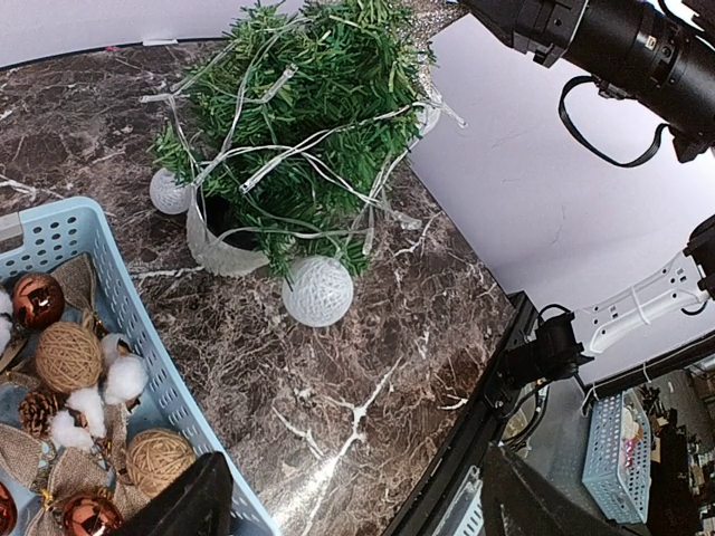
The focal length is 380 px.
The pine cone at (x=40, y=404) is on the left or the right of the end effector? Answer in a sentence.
With respect to the fingers, the pine cone at (x=40, y=404) is located on the left.
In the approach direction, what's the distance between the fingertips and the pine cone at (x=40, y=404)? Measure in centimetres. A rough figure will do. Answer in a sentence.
For the fingertips to be even with the pine cone at (x=40, y=404), the arm must advance 8 centimetres.
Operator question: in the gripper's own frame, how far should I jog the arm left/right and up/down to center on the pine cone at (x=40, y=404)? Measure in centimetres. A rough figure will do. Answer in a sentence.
The sideways and vertical offset from the gripper's axis to the pine cone at (x=40, y=404) is 22 centimetres to the left and 8 centimetres down.
